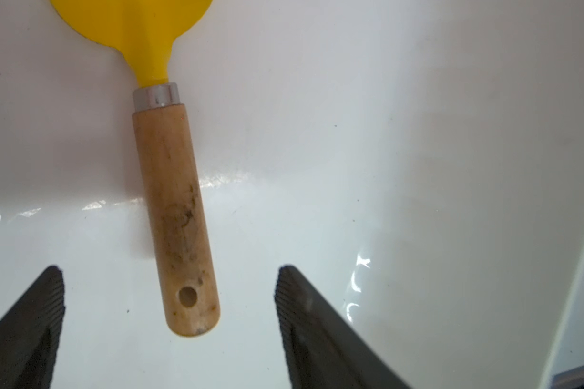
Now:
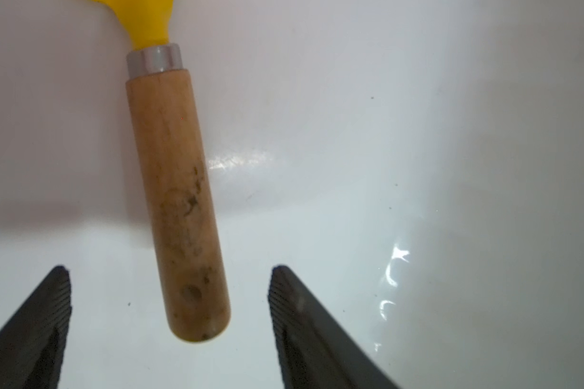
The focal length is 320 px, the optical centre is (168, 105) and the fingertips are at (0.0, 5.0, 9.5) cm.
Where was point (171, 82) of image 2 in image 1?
[171, 115]
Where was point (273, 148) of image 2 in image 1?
[254, 169]
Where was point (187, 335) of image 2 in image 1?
[183, 330]
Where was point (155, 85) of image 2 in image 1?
[158, 117]
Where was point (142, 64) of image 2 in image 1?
[146, 99]
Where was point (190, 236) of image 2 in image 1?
[187, 244]
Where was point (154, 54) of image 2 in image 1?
[156, 92]
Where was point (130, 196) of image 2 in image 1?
[130, 205]
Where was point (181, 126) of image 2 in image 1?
[179, 151]
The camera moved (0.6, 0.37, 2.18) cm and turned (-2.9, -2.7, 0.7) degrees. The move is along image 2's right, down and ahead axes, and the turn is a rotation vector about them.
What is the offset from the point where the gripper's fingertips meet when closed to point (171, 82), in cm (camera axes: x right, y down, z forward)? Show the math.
Same point in image 1: (171, 115)
Lens distortion: small, but non-square pixels can throw off triangulation
Depth by eye ≈ 9.8 cm
Right of the camera = (x − centre x) × depth ÷ focal length = (171 − 168) × 9.8 ÷ 320 = 0.1 cm
Down from the camera = (y − centre y) × depth ÷ focal length = (82 − 105) × 9.8 ÷ 320 = -0.7 cm
Offset = (right, down, depth) − fingertips = (0.1, -0.7, 9.8) − (0.0, 5.0, 9.5) = (0.1, -5.7, 0.3) cm
Would closing now pinch that exact spot? no
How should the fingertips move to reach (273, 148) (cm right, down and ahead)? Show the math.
Same point in image 1: (254, 169)
Lens distortion: small
With the camera's turn undone = (254, 169) rotated by (2.9, 2.7, -0.7) degrees = (270, 152)
Disparity in y = 152 − 148 = 4 px, too small to triangulate
Depth by eye ≈ 13.2 cm
Right of the camera = (x − centre x) × depth ÷ focal length = (273 − 168) × 13.2 ÷ 320 = 4.3 cm
Down from the camera = (y − centre y) × depth ÷ focal length = (148 − 105) × 13.2 ÷ 320 = 1.8 cm
Offset = (right, down, depth) − fingertips = (4.3, 1.8, 13.2) − (0.0, 5.0, 9.5) = (4.3, -3.2, 3.7) cm
Would closing now pinch that exact spot? no
